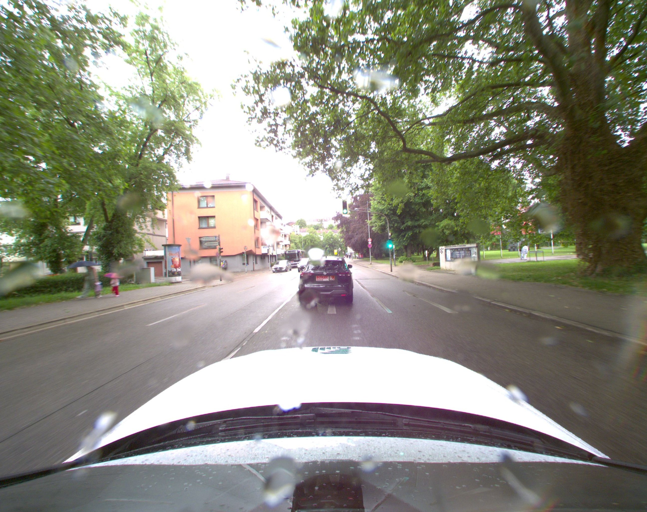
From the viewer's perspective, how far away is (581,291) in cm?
745

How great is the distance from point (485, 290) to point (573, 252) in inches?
137

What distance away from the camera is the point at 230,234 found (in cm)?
3299

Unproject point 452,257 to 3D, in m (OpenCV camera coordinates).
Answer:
(9.27, 0.23, 18.09)

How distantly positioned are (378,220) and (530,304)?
83.2ft

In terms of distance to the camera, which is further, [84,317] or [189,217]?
[189,217]

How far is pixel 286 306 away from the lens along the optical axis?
7.67m

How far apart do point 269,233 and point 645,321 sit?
39.9 m

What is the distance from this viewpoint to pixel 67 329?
6.45m

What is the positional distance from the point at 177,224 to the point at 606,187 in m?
38.6

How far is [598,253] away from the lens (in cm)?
884

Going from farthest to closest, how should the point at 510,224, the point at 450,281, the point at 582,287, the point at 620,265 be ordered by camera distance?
1. the point at 510,224
2. the point at 450,281
3. the point at 620,265
4. the point at 582,287

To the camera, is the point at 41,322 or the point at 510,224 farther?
the point at 510,224

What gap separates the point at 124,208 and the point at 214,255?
16584mm

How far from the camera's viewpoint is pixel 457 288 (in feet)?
33.2

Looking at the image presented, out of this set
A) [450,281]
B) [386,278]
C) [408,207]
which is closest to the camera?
[450,281]

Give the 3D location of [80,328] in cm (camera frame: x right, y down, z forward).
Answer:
(-664, 195, 648)

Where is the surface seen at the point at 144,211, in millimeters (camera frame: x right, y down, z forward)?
(-11418, -2651, 15031)

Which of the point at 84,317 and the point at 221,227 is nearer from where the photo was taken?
the point at 84,317

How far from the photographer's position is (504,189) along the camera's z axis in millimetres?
17926

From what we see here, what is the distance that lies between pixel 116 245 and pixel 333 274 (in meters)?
17.0

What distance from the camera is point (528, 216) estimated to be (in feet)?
53.0

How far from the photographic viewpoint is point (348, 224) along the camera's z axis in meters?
62.6
